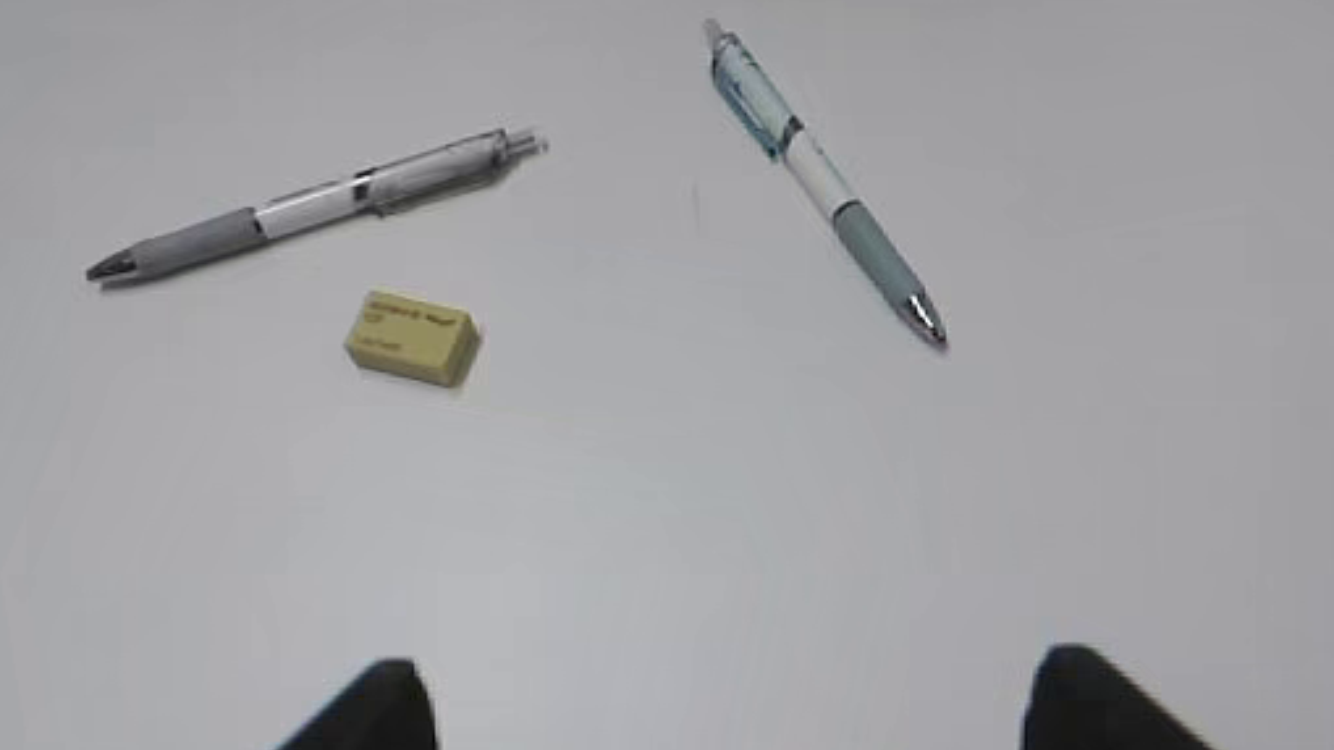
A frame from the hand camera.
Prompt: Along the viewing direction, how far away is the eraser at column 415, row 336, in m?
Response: Around 0.38 meters

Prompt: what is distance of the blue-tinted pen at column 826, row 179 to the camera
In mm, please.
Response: Around 408 millimeters

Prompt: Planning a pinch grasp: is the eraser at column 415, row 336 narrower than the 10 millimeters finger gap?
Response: Nope

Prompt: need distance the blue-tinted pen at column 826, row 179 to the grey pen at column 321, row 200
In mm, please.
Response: Around 160 millimeters

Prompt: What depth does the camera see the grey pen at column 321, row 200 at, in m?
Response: Around 0.41 meters

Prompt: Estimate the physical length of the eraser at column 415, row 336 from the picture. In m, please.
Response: Around 0.04 meters

